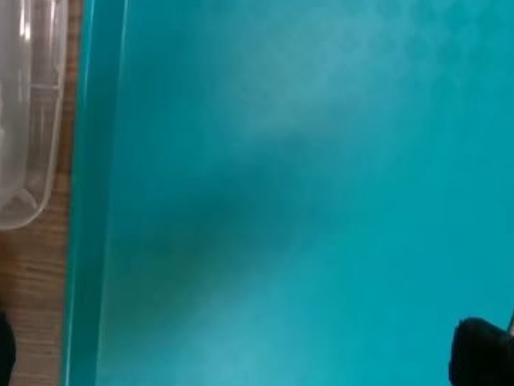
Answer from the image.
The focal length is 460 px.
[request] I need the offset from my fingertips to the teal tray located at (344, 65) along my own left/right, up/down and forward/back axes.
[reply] 55mm right, 19mm up, 160mm forward
